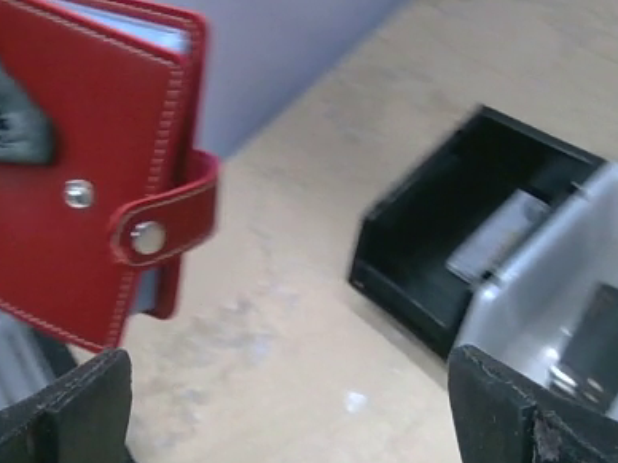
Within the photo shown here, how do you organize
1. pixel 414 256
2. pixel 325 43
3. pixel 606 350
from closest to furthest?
pixel 606 350 < pixel 414 256 < pixel 325 43

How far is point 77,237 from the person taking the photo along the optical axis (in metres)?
0.200

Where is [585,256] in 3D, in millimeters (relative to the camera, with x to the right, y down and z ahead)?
(210, 20, 478)

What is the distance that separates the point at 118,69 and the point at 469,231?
423mm

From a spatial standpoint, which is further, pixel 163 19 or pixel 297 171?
pixel 297 171

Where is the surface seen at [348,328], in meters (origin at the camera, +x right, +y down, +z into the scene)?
(0.034, 0.086, 0.545)

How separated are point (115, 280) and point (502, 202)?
42.8 cm

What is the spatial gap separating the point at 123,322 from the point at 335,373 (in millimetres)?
339

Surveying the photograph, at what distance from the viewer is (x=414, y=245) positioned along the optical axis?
1.829 feet

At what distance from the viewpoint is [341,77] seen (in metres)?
0.752

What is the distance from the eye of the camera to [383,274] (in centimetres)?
54.8

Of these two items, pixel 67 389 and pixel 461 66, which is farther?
pixel 461 66

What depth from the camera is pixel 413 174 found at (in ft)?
1.691

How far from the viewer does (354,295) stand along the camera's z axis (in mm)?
564

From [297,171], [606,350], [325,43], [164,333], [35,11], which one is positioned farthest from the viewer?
[325,43]

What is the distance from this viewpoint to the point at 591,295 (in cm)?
47.2

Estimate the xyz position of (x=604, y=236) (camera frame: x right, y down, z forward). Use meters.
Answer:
(0.224, 0.004, 0.479)

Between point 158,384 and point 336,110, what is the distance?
1.173 feet

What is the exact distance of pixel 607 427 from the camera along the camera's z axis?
0.303 feet

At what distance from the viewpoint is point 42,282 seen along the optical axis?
209mm

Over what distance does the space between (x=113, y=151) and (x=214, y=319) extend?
435 mm

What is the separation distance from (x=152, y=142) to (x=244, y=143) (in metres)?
0.612
